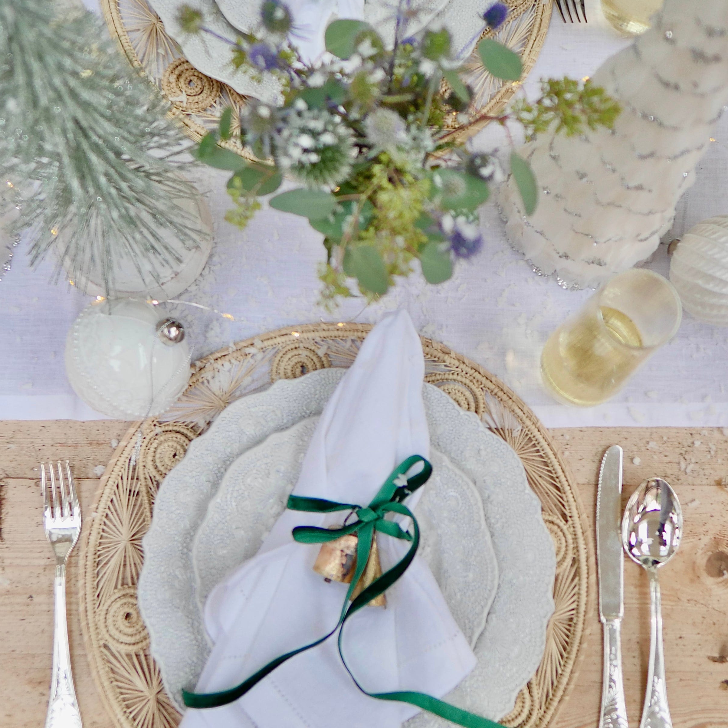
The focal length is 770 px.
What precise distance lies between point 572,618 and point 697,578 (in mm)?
158

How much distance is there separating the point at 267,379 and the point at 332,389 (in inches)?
3.0

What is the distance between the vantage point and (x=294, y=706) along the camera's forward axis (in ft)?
2.37

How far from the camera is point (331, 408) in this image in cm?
76

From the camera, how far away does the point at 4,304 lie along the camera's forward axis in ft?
2.77

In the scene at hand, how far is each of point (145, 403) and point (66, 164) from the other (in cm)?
25

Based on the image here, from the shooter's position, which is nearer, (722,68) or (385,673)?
(722,68)

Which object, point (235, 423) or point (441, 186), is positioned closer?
point (441, 186)

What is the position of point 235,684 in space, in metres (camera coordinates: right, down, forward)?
(-0.12, 0.30, 0.73)

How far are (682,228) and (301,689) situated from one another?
64cm

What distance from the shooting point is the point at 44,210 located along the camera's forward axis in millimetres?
671

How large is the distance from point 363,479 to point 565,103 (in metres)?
0.38

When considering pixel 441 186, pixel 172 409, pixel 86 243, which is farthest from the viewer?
pixel 172 409

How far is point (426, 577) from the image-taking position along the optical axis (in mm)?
742

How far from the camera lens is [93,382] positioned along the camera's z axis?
0.74 meters

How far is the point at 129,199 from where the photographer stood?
65 centimetres

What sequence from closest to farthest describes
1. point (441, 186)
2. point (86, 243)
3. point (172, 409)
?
point (441, 186) < point (86, 243) < point (172, 409)

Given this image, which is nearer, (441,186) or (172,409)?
(441,186)

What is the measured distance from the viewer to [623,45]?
901 millimetres

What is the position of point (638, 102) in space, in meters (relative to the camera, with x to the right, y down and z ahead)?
(0.21, -0.20, 0.59)

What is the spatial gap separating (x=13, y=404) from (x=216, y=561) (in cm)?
28

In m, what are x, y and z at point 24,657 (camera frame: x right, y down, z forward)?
(-0.35, 0.30, 0.81)

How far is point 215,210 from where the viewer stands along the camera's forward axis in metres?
0.86
